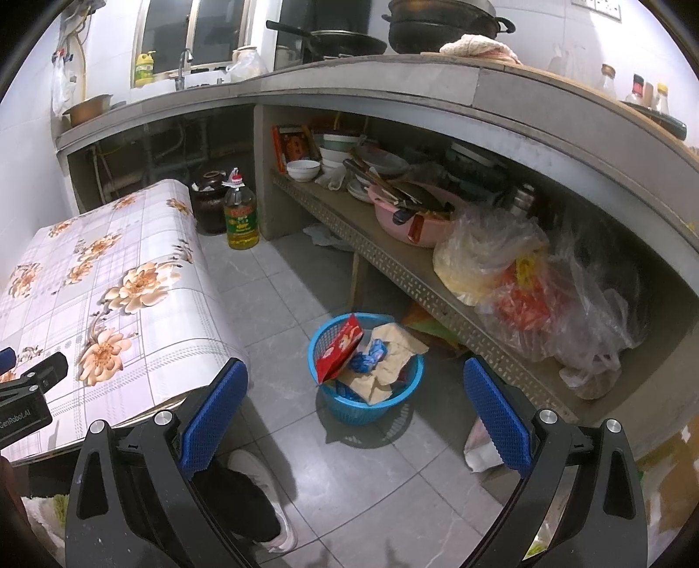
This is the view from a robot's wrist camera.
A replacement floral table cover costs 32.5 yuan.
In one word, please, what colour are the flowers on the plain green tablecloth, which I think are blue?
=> Orange
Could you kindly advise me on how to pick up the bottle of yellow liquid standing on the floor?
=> Grip it firmly around the body and keep it upright so that it doesn't tip or spill.
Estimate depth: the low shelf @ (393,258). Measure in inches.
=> 24 inches.
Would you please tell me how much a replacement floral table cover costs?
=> A replacement floral table cover costs 32.5 yuan.
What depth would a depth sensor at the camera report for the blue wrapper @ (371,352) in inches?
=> 21 inches.
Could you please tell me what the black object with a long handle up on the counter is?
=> It is a frying pan.
